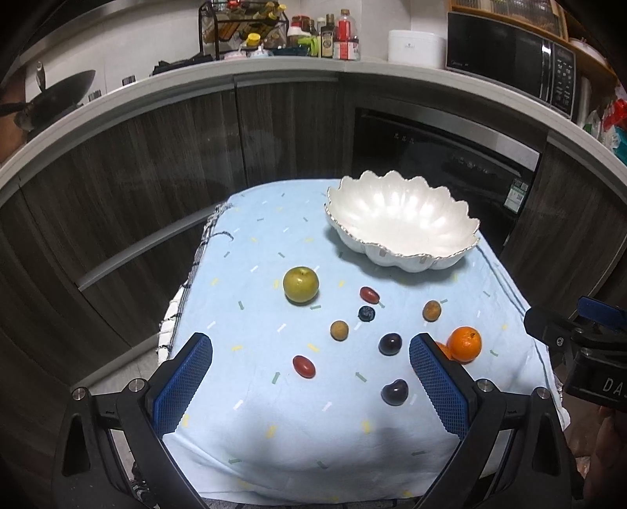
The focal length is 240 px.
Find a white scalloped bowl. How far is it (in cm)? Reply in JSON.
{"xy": [410, 225], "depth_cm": 44.7}
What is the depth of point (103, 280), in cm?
47.3
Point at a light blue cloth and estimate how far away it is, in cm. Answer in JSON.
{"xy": [262, 434], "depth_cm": 19.9}
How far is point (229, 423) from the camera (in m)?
0.21
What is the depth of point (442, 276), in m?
0.35
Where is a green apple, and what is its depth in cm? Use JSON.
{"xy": [301, 283], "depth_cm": 30.3}
